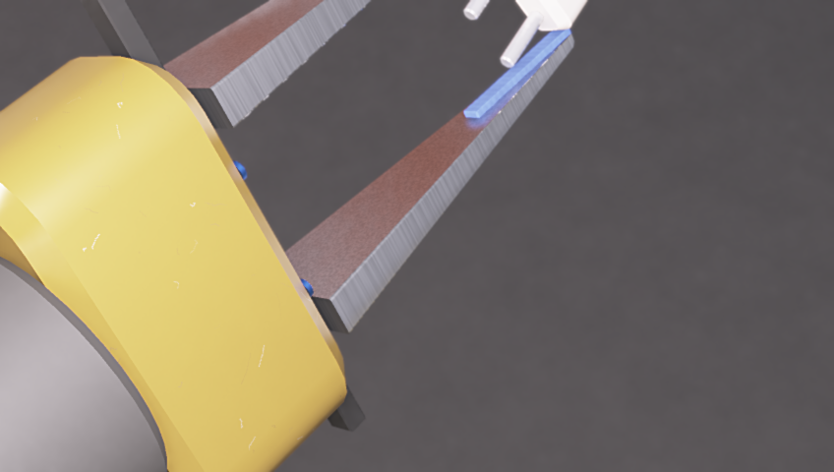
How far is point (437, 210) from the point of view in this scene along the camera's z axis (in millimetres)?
393

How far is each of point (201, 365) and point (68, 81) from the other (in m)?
0.069

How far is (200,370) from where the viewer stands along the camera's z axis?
0.332 metres

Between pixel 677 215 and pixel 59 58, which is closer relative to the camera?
pixel 677 215

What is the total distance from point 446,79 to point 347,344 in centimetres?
40.3

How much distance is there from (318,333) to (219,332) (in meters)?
0.028

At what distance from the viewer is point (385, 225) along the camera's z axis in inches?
15.13

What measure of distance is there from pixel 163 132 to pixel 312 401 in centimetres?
7.5

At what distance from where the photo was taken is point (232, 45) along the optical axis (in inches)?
14.18

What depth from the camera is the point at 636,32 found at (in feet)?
6.226

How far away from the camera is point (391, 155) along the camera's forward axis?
179.8 centimetres

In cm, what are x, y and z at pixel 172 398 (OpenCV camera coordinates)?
(-5.3, 3.5, 32.8)

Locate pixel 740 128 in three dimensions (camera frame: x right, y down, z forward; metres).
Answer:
(0.383, -0.128, 1.792)

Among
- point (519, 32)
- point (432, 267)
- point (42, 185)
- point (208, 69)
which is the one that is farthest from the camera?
point (432, 267)

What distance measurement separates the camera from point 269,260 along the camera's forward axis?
342 mm

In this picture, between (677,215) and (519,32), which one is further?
(677,215)

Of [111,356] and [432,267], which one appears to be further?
[432,267]

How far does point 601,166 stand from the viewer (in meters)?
1.768

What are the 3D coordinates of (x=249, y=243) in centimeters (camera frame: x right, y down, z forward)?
(-3.7, 0.2, 33.8)

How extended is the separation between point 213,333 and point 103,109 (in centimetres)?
5.5

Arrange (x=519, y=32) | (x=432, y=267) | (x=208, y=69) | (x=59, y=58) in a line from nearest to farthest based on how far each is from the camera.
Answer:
(x=208, y=69), (x=519, y=32), (x=432, y=267), (x=59, y=58)

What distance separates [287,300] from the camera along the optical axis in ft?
1.136

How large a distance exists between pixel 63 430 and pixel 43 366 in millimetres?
13
